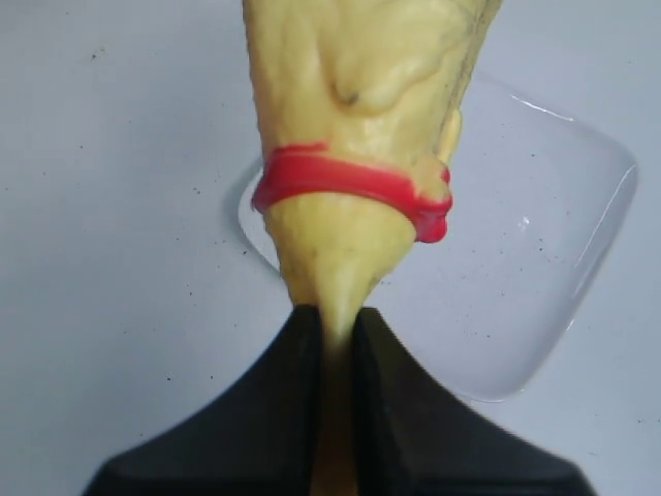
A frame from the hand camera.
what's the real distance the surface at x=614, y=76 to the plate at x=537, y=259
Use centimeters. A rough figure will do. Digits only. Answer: 18
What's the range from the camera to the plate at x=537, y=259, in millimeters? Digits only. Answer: 368
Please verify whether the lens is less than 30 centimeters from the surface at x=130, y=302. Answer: No
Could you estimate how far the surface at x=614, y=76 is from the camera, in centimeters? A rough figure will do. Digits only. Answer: 43
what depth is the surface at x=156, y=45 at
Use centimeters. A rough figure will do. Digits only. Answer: 45
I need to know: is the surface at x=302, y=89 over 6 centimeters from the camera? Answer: Yes
